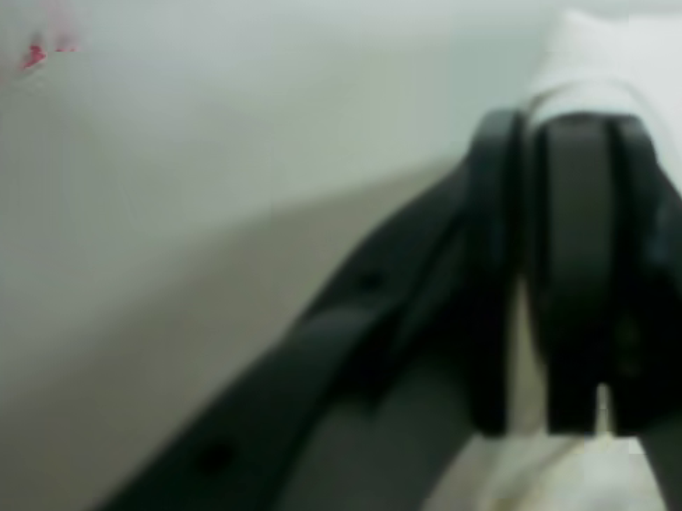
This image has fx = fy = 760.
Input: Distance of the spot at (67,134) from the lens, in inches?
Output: 12.1 in.
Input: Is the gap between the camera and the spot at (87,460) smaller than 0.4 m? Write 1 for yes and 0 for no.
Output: 1
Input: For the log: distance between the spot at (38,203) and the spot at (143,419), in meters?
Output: 0.089 m.
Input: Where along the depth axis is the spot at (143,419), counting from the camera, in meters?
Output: 0.297 m.
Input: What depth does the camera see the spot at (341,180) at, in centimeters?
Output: 25.0 cm.
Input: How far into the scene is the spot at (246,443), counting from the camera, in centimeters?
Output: 7.0 cm.
